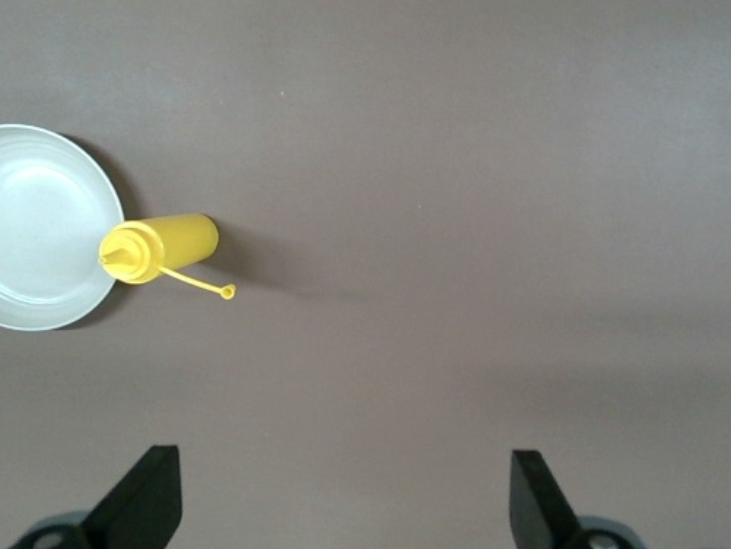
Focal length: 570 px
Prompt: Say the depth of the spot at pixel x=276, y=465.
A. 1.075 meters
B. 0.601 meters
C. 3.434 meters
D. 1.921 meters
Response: B.

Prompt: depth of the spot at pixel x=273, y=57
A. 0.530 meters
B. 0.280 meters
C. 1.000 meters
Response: A.

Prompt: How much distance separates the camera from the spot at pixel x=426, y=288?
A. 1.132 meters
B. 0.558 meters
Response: B.

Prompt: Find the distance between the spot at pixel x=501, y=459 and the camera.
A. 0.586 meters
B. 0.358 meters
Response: A.

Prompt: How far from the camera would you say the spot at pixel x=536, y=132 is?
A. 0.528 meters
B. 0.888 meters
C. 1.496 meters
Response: A.

